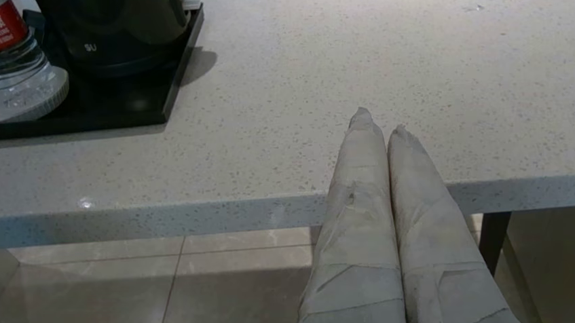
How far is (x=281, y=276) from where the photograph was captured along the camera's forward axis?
1255 mm

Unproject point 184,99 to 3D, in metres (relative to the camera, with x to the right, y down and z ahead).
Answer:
(-0.097, -0.060, 0.442)

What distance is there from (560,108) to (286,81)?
25.8 centimetres

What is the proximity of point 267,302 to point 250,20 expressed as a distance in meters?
0.86

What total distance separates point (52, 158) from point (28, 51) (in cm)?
11.7

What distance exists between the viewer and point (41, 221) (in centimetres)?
35.9

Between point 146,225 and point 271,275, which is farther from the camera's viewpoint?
point 271,275

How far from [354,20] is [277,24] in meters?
0.09

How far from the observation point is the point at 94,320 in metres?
1.24

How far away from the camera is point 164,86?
455mm

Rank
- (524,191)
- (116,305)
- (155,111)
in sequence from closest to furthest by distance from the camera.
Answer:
(524,191) → (155,111) → (116,305)

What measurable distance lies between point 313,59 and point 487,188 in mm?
235

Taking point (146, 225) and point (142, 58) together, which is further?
point (142, 58)

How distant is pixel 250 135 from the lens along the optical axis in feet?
1.27

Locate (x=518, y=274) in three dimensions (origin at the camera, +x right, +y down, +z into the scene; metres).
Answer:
(0.584, 0.286, 1.025)

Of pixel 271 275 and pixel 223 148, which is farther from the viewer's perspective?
pixel 271 275

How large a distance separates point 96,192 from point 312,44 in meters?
0.27

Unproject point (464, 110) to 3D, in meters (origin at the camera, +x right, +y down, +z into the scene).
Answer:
(0.159, -0.045, 0.374)

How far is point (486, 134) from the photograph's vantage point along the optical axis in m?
0.35

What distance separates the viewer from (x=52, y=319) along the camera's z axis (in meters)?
1.26

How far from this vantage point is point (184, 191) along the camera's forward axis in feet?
1.14

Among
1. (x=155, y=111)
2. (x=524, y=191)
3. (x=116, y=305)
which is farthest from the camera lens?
(x=116, y=305)

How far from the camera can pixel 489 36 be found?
0.46 metres
